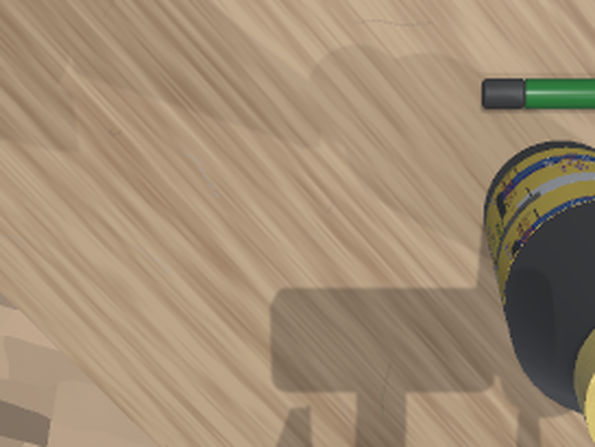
- Taking depth into account, what's the distance between the spot at (201,203) and the spot at (471,53)?
- 104 mm
- How far back from the lens is the spot at (471,53)?
- 284 mm
- Tell me how far into the scene the spot at (201,203) sits, measured from the camera.
- 310 mm
